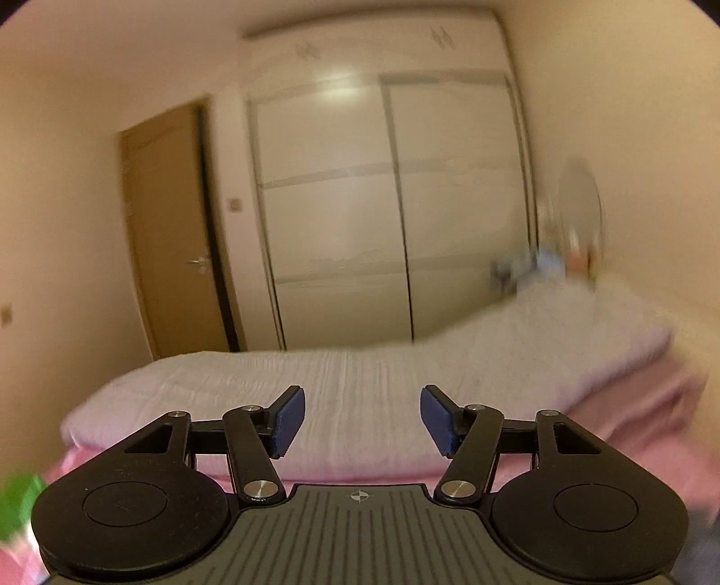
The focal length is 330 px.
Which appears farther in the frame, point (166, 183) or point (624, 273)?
point (166, 183)

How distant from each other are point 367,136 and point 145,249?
1.806 meters

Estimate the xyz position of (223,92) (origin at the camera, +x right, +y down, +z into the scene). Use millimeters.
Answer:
(-956, -1566, 1895)

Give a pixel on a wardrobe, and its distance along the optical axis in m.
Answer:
[386,216], 2.112 m

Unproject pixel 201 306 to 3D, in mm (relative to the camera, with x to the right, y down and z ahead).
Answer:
(-1107, -42, 2210)

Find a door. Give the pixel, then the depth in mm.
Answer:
(176, 234), 2087 mm

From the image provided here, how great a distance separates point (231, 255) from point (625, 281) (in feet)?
7.706

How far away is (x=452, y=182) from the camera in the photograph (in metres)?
2.029

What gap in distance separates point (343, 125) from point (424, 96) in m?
0.583

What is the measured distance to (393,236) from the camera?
2142mm

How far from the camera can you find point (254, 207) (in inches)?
83.45

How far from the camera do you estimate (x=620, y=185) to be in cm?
109.3

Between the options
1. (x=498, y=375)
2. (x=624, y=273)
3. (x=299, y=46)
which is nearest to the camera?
(x=498, y=375)

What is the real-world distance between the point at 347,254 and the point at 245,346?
1007 mm

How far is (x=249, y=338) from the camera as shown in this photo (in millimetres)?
2381

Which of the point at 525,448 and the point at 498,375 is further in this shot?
the point at 498,375

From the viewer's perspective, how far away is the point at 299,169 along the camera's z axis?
205.6 cm

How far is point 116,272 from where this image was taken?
2.067 m

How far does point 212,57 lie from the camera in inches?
71.05
